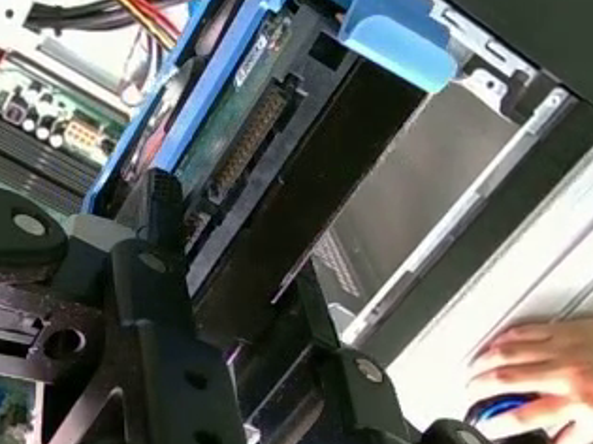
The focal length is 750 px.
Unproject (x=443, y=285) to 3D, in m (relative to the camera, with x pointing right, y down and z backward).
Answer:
(0.064, 0.029, -0.343)

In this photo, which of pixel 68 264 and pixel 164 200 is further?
pixel 164 200

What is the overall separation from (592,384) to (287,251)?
0.47m

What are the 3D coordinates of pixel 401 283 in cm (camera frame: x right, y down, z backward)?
(4.6, 2.8, -34.5)

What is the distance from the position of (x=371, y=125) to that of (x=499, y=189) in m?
0.21

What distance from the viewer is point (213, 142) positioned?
15.1cm

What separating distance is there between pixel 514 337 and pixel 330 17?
1.551 ft

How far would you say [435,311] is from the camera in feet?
1.14

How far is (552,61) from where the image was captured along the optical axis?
12.08 inches

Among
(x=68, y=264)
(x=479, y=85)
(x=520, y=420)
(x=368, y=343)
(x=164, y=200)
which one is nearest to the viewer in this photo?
(x=68, y=264)

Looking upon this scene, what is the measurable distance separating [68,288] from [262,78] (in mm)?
59

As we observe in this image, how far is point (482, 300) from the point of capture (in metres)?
0.57

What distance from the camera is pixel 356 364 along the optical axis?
0.429 feet

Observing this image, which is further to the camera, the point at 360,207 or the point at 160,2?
the point at 360,207

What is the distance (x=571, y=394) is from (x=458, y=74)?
0.31 meters

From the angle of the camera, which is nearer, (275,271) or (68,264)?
(68,264)

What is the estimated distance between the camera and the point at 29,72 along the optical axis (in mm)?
426

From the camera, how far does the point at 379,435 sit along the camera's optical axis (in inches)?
4.08

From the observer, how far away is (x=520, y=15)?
29.7cm

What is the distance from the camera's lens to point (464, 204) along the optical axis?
0.33 metres

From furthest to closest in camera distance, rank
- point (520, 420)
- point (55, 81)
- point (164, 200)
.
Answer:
1. point (520, 420)
2. point (55, 81)
3. point (164, 200)

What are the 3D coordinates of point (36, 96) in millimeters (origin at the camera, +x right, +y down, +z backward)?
(-150, -73, -424)
